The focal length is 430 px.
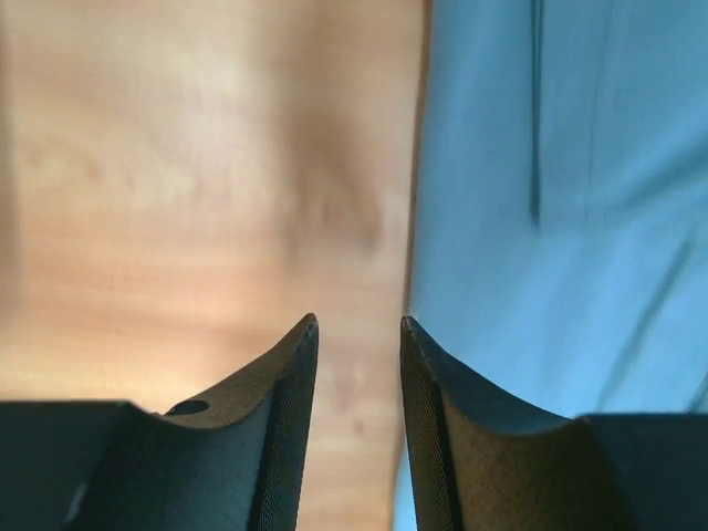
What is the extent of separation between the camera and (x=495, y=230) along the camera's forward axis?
0.168m

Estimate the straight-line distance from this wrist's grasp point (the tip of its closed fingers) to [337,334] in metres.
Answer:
0.046

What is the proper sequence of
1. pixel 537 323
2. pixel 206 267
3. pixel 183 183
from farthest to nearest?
pixel 537 323
pixel 206 267
pixel 183 183

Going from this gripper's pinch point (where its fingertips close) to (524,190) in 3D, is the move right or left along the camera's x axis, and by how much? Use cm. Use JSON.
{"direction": "right", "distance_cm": 6.2}

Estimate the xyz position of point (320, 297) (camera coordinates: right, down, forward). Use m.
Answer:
(-0.017, 0.012, 0.179)

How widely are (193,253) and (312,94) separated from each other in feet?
0.243

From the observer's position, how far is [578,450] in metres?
0.035

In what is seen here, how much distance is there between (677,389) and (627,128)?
172mm

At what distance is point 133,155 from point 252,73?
0.048 meters

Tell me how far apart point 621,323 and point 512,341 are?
53mm

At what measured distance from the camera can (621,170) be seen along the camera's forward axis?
0.518 feet

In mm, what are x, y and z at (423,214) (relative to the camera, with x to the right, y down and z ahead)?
(23, -20, 161)

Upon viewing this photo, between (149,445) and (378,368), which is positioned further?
(378,368)

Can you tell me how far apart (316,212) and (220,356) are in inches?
3.34

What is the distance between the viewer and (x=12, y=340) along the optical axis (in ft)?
0.583

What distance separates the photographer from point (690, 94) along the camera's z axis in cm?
14.3

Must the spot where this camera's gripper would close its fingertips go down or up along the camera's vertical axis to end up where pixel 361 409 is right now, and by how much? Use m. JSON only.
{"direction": "down", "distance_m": 0.053}

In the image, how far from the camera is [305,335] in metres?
0.119

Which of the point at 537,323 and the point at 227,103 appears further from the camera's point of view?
the point at 537,323

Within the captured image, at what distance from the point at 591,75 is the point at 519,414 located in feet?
0.391

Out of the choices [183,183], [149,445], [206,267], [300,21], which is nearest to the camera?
[149,445]

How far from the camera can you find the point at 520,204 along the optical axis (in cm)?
16.2

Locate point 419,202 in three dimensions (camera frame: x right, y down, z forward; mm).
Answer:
(21, -24, 158)

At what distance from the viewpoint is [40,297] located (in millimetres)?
167

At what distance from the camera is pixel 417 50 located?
5.06 inches

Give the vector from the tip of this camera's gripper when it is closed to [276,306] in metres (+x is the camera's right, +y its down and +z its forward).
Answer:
(-0.035, -0.004, 0.031)

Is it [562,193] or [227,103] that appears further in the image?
[562,193]
